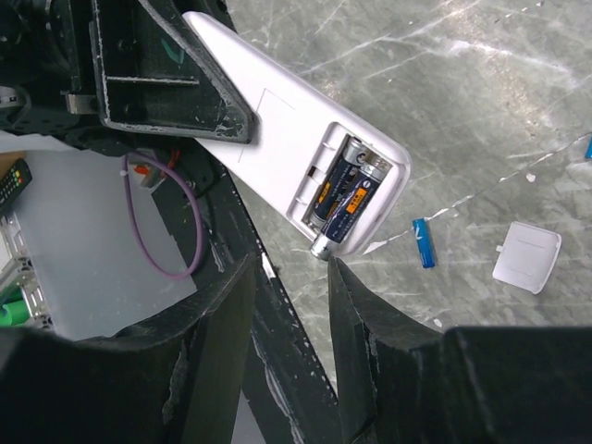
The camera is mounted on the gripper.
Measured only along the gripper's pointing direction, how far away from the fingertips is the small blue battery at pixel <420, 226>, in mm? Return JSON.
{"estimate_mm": 116}
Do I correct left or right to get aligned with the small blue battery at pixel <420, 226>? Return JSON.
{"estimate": "right"}
